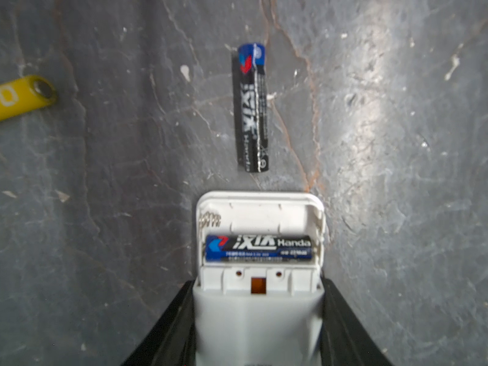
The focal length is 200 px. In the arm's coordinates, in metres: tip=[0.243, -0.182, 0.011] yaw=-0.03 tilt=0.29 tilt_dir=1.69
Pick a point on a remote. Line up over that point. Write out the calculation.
Remote: at (257, 319)
Where the gripper would land: (256, 295)
Error right in the image ~ 0.002 m
Error up in the image ~ 0.001 m
Image right, in the arm's axes = (cos(yaw), sin(yaw)) = (cos(-0.03), sin(-0.03)) = (1.000, -0.030)
Image up, in the arm's axes = (-sin(yaw), cos(yaw)) = (0.030, 1.000)
Move = error right * image right + error up * image up = 0.002 * (1.000, -0.030) + 0.001 * (0.030, 1.000) = (0.002, 0.001) m
Goal = tip + move = (0.243, -0.182) + (0.002, 0.001) = (0.245, -0.181) m
Distance to move = sqrt(0.002**2 + 0.001**2) = 0.002 m
Lined up to begin with (within 0.02 m)? 0.002 < 0.02, so yes
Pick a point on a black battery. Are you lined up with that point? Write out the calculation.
Black battery: at (251, 107)
Where the gripper would land: (256, 295)
Error right in the image ~ -0.001 m
Error up in the image ~ 0.076 m
Image right, in the arm's axes = (cos(yaw), sin(yaw)) = (cos(-0.03), sin(-0.03)) = (1.000, -0.030)
Image up, in the arm's axes = (-sin(yaw), cos(yaw)) = (0.030, 1.000)
Move = error right * image right + error up * image up = -0.001 * (1.000, -0.030) + 0.076 * (0.030, 1.000) = (0.001, 0.076) m
Goal = tip + move = (0.243, -0.182) + (0.001, 0.076) = (0.244, -0.106) m
Distance to move = sqrt(0.001**2 + 0.076**2) = 0.076 m
Lined up (within 0.02 m)? 0.076 >= 0.02, so no
